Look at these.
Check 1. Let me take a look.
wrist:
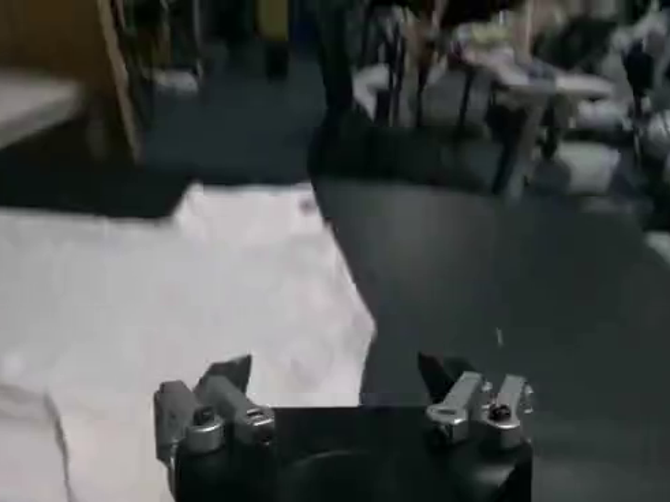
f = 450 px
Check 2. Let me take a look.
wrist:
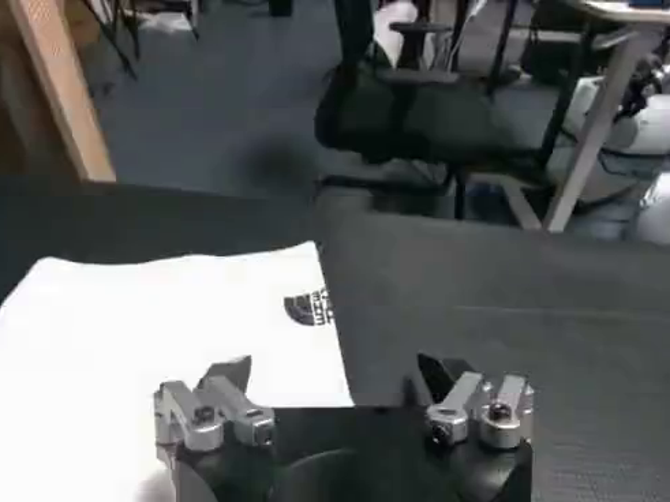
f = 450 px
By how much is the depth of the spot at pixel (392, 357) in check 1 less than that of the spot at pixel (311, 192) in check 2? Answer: 1611 millimetres
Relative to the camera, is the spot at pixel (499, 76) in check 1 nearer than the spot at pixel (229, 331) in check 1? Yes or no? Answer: no
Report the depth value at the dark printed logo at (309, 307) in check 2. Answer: 262 millimetres
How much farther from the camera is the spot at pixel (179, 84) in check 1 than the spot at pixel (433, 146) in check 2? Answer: 3128 millimetres
